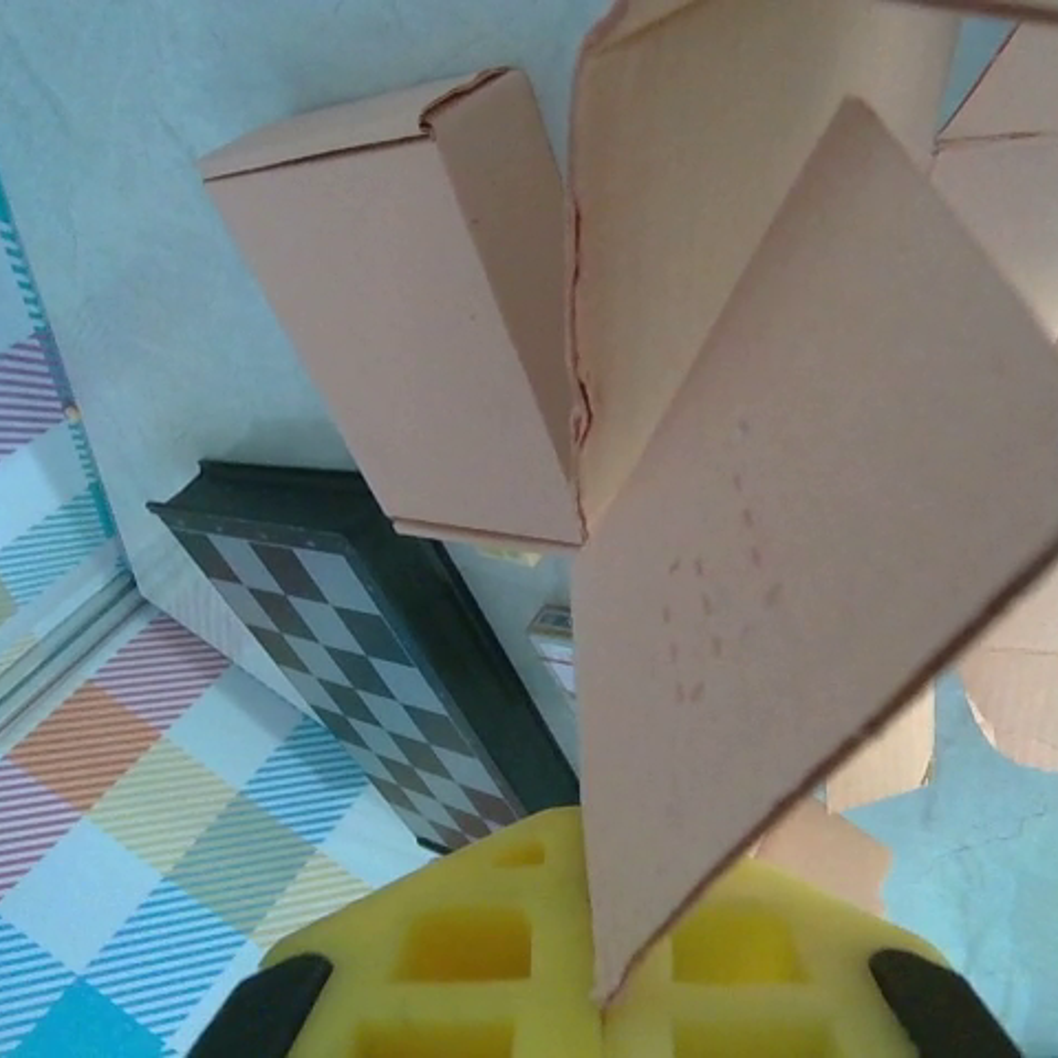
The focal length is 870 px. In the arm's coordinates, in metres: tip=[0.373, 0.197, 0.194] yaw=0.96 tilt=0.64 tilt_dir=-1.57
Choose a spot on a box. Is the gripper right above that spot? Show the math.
Box: pixel (395, 221)
Spot straight below the gripper: (986, 213)
Error right in the image ≈ -0.146 m
Error up in the image ≈ -0.022 m
Image right, in the arm's axes = (cos(yaw), sin(yaw)) = (cos(0.96), sin(0.96)) = (0.574, 0.819)
Image up, in the arm's axes = (-sin(yaw), cos(yaw)) = (-0.819, 0.574)
Move = error right × image right + error up × image up = -0.146 × (0.574, 0.819) + (-0.022) × (-0.819, 0.574) = (-0.066, -0.132) m
Target = tip + move = (0.373, 0.197) + (-0.066, -0.132) = (0.307, 0.065) m
Length of the move = √((-0.066)² + (-0.132)²) = 0.148 m
Lined up (within 0.02 m)? 0.148 ≥ 0.02, so no
